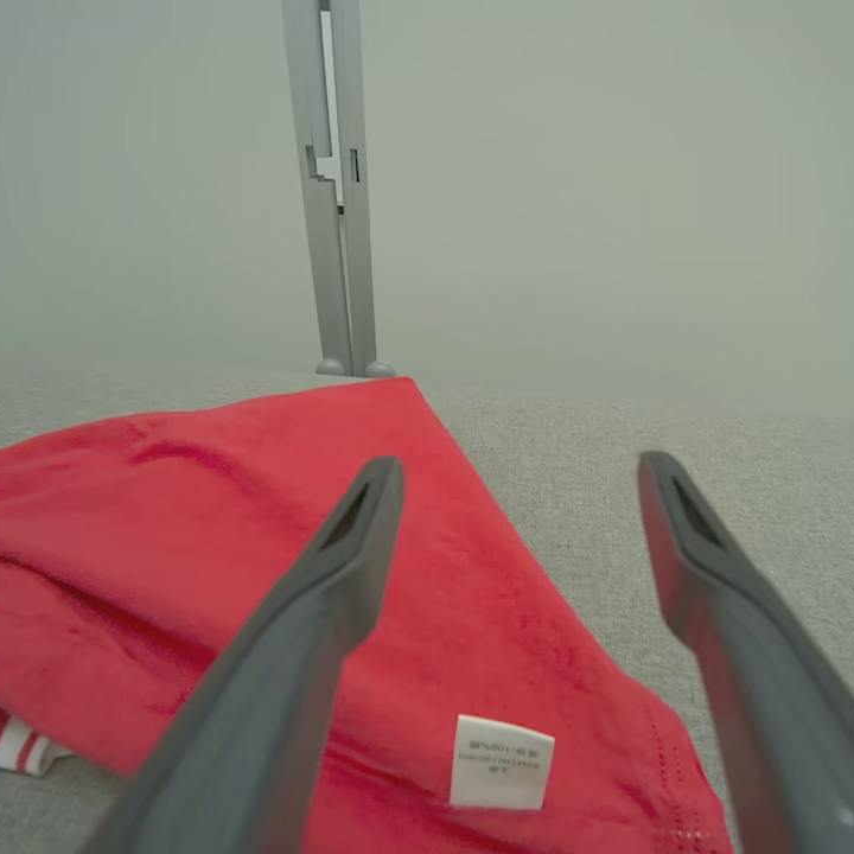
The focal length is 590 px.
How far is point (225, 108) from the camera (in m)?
0.648
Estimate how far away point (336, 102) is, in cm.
64.1
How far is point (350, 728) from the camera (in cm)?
17.2
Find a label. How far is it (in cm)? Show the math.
Position in the image: (501, 760)
Edge pixels: (454, 761), (549, 770)
Span in pixels = sqrt((549 - 454)**2 + (770 - 761)**2) = 95 px
True span ~ 2.6 cm
Depth = focal length * true span / span in pixels = 590 * 2.6 / 95 = 16.1 cm
